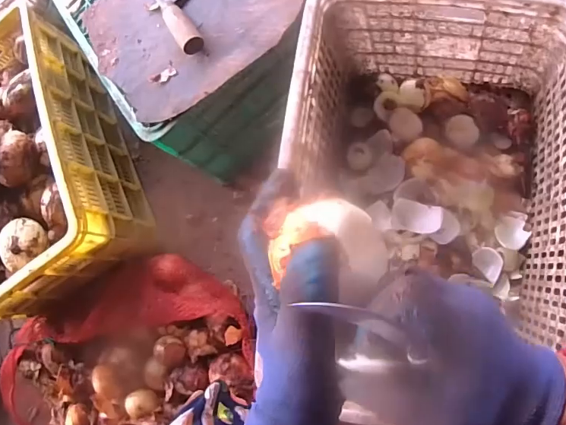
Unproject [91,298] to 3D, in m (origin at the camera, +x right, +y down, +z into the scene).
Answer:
(-0.339, 0.150, 0.767)

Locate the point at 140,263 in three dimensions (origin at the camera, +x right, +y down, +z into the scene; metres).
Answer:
(-0.242, 0.086, 0.766)

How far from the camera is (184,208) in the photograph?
935 mm

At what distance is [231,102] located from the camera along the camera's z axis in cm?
65.3

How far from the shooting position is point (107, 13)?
2.148 feet

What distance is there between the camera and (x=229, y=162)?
2.682ft

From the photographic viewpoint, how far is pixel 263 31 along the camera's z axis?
0.57 meters

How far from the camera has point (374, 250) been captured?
0.28 meters

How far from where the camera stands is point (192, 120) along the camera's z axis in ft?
2.03

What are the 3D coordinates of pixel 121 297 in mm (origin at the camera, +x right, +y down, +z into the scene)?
(-282, 145, 770)

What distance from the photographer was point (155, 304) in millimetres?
770

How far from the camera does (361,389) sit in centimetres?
24.3
